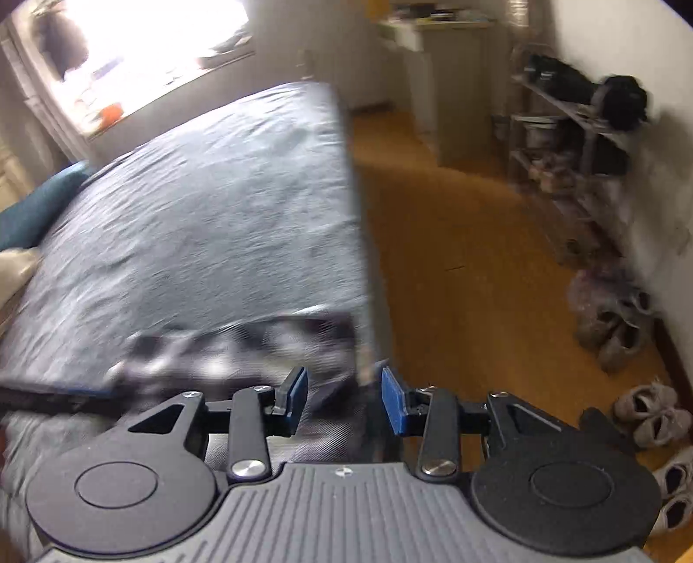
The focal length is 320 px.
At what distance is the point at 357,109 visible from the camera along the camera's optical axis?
6.057ft

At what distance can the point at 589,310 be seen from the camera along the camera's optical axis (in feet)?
2.370

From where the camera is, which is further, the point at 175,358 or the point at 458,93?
the point at 458,93

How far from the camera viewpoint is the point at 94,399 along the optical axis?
201mm

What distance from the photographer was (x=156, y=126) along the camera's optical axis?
5.732ft

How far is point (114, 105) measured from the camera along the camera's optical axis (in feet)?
5.511

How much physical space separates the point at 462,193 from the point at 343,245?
36.98 inches

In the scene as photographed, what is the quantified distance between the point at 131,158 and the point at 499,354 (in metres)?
1.624

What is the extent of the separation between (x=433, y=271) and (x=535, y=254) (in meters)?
0.369

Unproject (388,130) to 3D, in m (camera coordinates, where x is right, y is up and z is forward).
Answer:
(0.235, 0.855, 1.700)

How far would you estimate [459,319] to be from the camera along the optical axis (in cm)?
89.5

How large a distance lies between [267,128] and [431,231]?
0.657 metres

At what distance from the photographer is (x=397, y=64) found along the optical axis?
1481 mm

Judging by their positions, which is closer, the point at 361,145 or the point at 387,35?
the point at 387,35

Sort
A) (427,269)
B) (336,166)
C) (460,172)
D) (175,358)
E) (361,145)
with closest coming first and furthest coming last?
(175,358), (336,166), (427,269), (460,172), (361,145)

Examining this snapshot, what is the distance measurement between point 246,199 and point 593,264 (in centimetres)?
102.1

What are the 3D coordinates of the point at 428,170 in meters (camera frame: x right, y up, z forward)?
(0.368, 0.499, 1.375)

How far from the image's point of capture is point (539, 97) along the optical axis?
3.154ft

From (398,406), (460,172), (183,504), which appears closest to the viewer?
(183,504)

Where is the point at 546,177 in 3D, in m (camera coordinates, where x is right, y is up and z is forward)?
(0.631, 0.339, 0.859)

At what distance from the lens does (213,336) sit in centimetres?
24.7

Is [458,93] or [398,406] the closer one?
[398,406]

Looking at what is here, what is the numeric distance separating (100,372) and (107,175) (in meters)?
1.220
